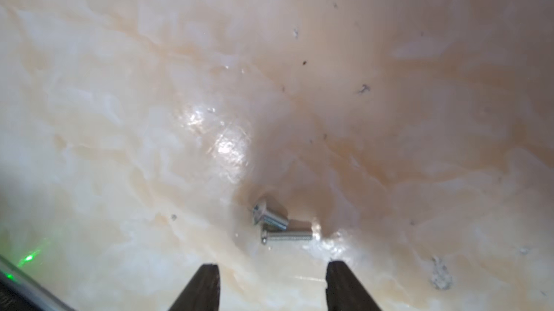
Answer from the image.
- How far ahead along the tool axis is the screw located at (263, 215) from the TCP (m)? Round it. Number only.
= 0.02
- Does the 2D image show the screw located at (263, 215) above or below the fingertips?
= above
